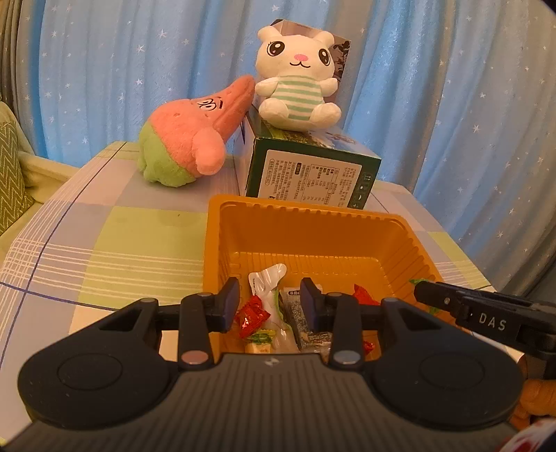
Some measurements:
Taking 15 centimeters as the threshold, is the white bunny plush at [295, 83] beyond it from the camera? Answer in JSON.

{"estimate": true}

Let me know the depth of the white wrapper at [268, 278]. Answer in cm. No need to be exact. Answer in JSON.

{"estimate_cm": 27}

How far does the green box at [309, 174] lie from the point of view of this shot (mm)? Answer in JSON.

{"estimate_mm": 372}

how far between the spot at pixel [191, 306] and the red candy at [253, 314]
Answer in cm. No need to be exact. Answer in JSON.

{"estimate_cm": 14}

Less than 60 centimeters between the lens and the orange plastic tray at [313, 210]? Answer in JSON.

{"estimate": true}

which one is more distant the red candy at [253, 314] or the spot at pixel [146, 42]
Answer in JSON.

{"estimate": "spot at pixel [146, 42]"}

